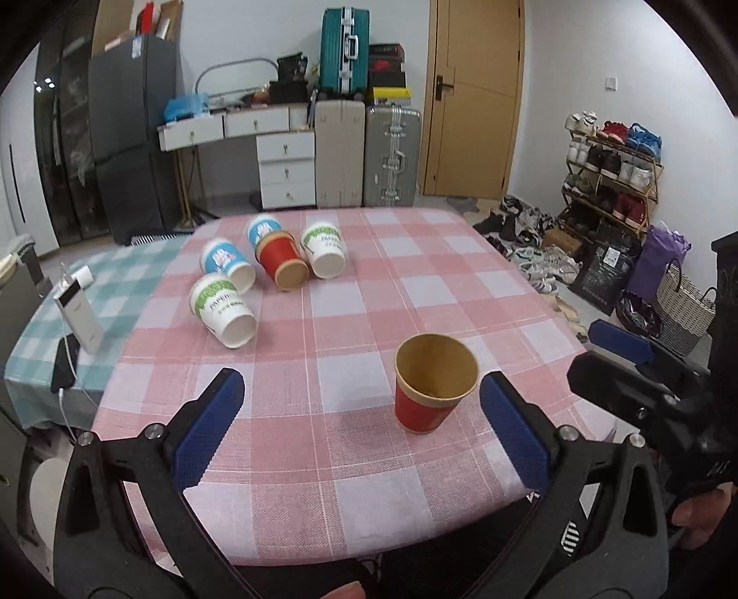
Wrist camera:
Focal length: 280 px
Give me the range from the camera to the pink checked table at (415, 267). Measure in mm. Answer in a sentence.
Answer: From the lens, the pink checked table at (415, 267) is about 514 mm away.
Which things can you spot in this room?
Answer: Paper cups, a checked tablecloth, suitcases, a white drawer unit, a door, a shoe rack, shoes, bags and a gripper.
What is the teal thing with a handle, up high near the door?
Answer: A suitcase
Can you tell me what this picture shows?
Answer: A gripper reaches over a checked tablecloth with several paper cups on it, in a room with luggage, a desk and lots of shoes.
How far is pixel (387, 479) from me, looking through this camera (mm)? Answer in a sentence.
Answer: The camera is separated from pixel (387, 479) by 219 mm.
please estimate depth for pixel (269, 79)
Measure in mm. Answer in a sentence.
Answer: Relative to the camera, pixel (269, 79) sits at a depth of 1555 mm.
